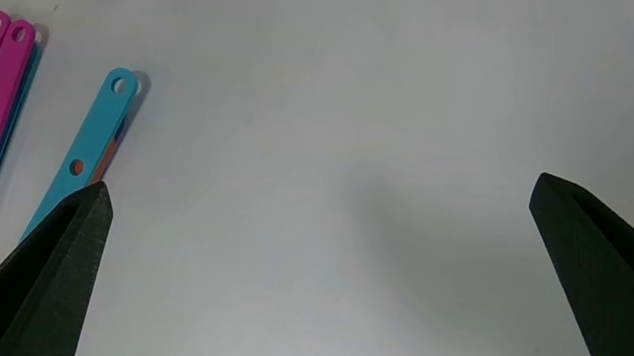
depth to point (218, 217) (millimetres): 276
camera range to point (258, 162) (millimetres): 278
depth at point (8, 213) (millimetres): 308
